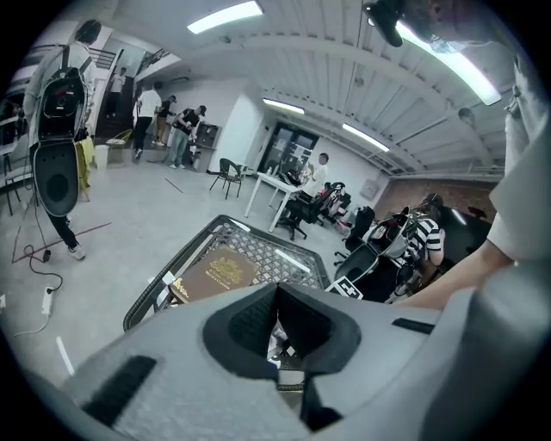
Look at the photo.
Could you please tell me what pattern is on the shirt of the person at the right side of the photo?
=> Black and white stripes.
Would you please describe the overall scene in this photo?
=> This is a wide, fisheye view of a bright indoor workspace with a pale floor, white walls and long ceiling lights. Several people are standing or working around the room, with a white table and some chairs further back. In the foreground, a gripper is held over a dark basket containing a flat brown item with gold markings.
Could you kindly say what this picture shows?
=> It shows a gripper's view of a dark basket holding a flat brown item, in a bright room where several people are busy.
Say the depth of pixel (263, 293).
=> 8.7 centimeters
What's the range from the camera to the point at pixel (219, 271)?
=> 32.4 centimeters
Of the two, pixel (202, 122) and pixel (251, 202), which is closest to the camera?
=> Pixel (251, 202)
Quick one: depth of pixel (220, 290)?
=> 27.8 centimeters
